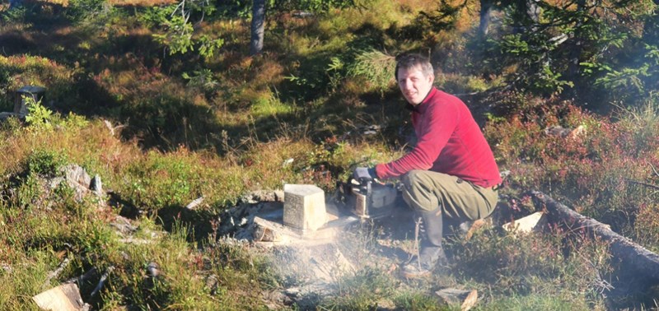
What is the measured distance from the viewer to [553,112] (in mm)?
8414

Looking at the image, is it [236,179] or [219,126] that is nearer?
[236,179]

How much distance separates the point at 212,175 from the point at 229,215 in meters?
1.54

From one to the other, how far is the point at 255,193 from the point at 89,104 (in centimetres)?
878

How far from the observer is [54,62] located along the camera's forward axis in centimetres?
1631

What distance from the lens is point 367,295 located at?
448 centimetres

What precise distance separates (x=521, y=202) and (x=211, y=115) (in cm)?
738

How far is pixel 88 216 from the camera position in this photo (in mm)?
5961

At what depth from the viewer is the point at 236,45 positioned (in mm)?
14969

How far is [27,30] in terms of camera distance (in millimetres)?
20391

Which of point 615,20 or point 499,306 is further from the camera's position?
point 615,20

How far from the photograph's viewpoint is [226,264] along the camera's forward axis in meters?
5.13

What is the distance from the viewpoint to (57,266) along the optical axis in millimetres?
5234

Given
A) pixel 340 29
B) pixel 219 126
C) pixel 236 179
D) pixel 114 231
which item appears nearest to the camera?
pixel 114 231

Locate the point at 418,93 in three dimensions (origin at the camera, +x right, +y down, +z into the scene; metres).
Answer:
(0.76, -0.54, 4.89)

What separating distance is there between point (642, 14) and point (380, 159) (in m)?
4.14

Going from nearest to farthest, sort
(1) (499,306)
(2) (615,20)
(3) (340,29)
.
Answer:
1. (1) (499,306)
2. (2) (615,20)
3. (3) (340,29)

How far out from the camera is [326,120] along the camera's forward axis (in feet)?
34.1

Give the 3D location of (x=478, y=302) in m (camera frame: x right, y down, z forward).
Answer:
(1.18, 1.17, 4.51)

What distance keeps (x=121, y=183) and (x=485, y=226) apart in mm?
4579

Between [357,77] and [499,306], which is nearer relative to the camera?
[499,306]

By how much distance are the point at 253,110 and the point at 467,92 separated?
4348 mm

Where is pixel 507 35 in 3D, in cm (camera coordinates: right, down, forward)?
(266, -179, 845)
